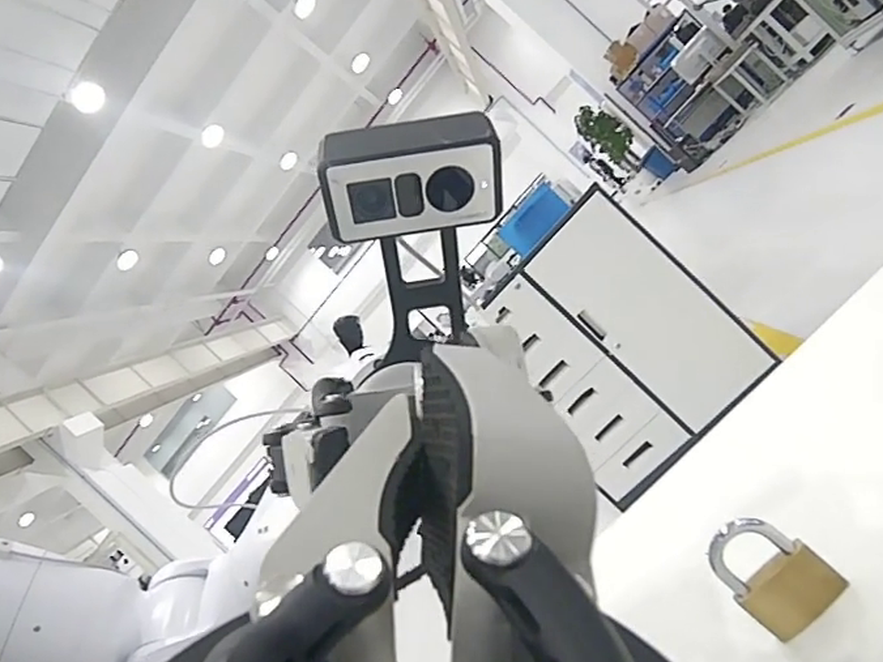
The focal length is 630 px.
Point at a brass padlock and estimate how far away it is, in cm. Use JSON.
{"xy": [794, 588], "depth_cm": 29.7}
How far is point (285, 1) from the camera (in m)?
4.404
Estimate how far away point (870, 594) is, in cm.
28.0
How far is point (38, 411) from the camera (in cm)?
493.0
